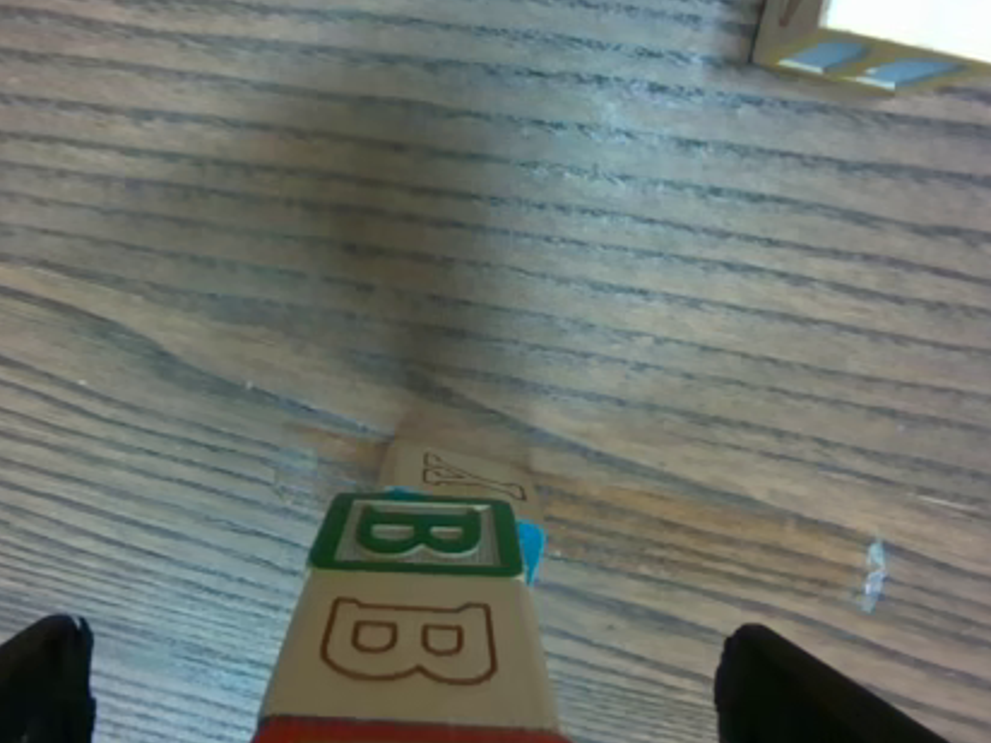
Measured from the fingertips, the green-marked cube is 0.9 in away.
